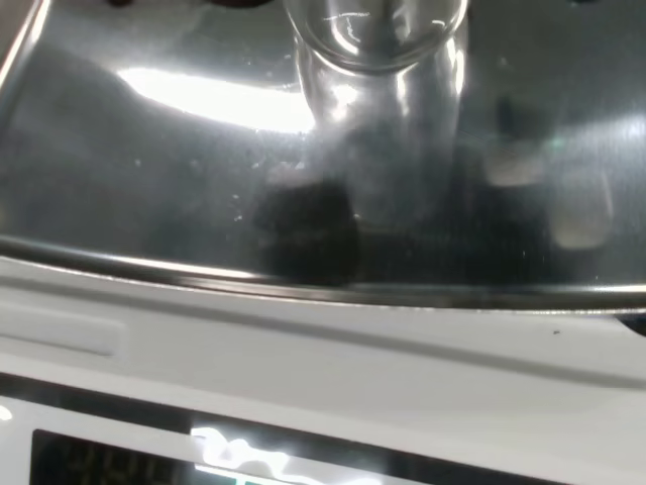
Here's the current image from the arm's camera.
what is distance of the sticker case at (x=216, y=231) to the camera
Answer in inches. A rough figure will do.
This image doesn't seem to have a sticker case in it.
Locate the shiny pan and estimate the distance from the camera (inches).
(x=151, y=173), 6 inches
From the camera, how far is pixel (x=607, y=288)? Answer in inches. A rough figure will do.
5 inches
